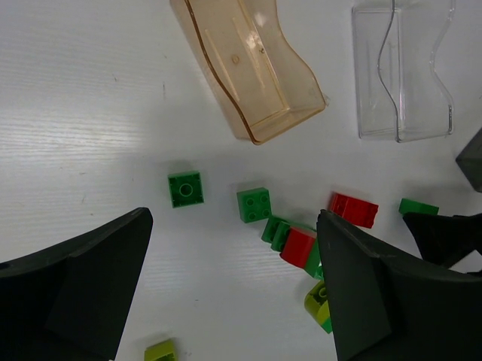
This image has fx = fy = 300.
Looking down the gripper's axis, the fingertips are behind the green lego seen at (184, 184) by 10.1cm.
I need to move sideways to line up with the green lego seen at (184, 184), and the move is 5.0cm left.
